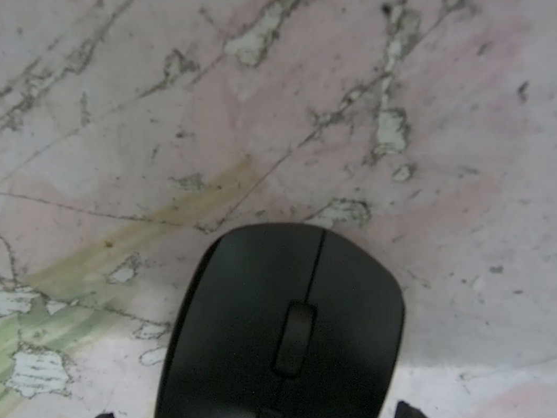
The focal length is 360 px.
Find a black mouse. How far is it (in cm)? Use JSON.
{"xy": [289, 326], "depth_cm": 8.3}
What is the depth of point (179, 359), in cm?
9.1
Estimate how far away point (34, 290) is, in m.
0.12
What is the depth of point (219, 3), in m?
0.08
